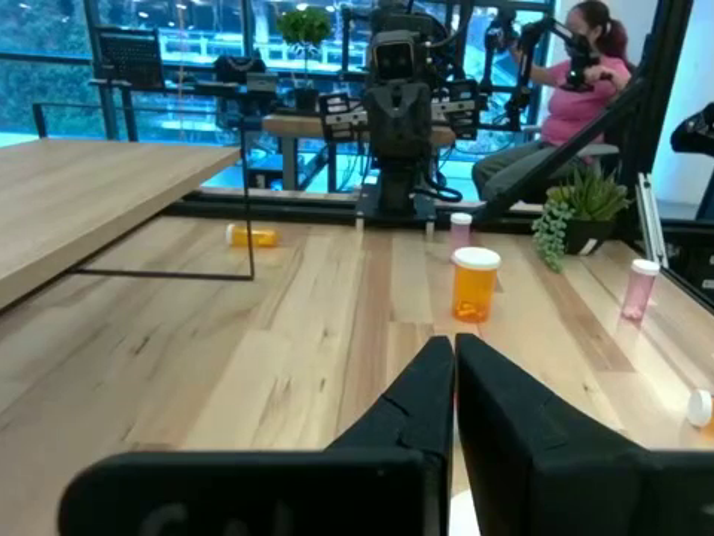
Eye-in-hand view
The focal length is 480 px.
1. how far do the fingers have to go forward to get to the wide orange medicine bottle at column 476, row 259
Roughly is fine. Spell it out.
three hundred fifty millimetres
2. For alignment with the wide orange medicine bottle at column 476, row 259, what lateral step should the arm take? Roughly is fine. Spell it out.
fifty-seven millimetres to the right
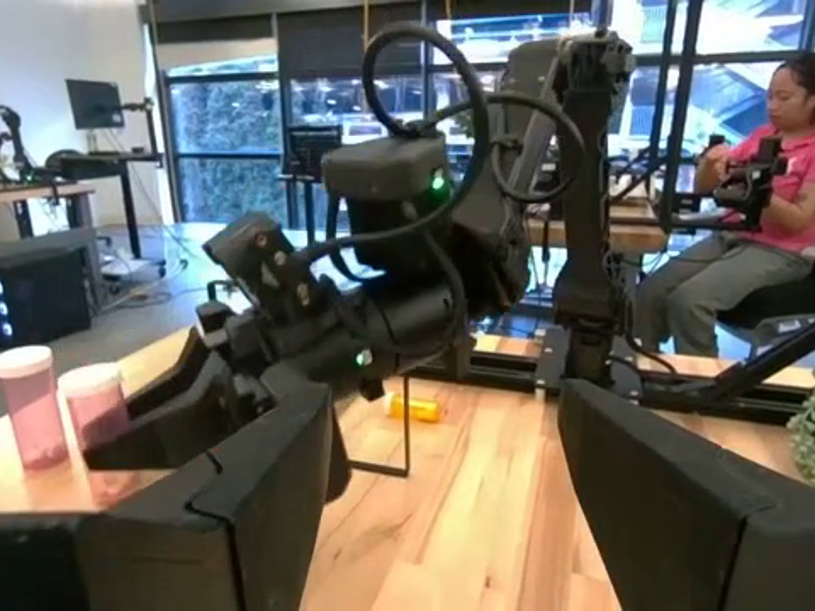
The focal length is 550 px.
3. how far do the fingers have to go forward to get to the pink bottle at column 24, row 364
Roughly is fine. Spell it out.
one hundred fifty-five millimetres
4. For alignment with the pink bottle at column 24, row 364, what lateral step should the arm take? Roughly is fine. Spell it out.
two hundred millimetres to the left
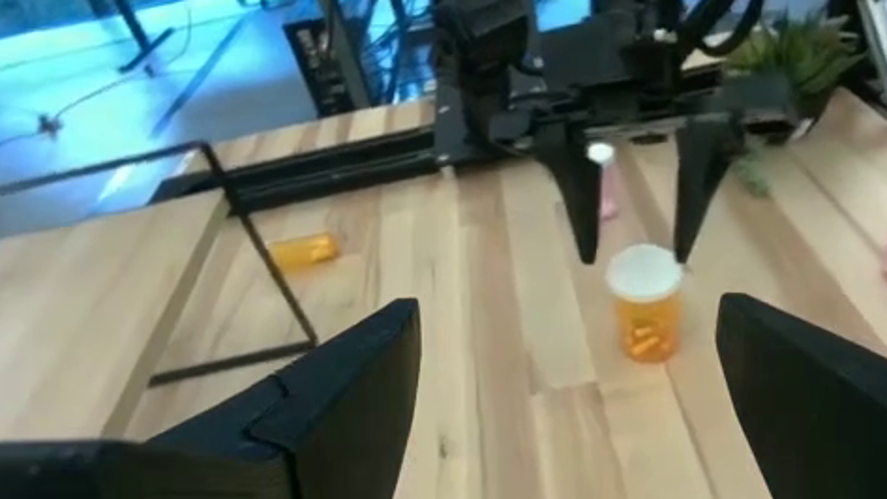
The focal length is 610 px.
5. how far do the fingers have to go forward to get to the wide white cap at column 642, row 269
Roughly is fine. Spell it out.
two hundred forty-two millimetres
6. For alignment with the wide white cap at column 642, row 269, what lateral step should the arm take? Roughly is fine. Spell it out.
sixty-eight millimetres to the right
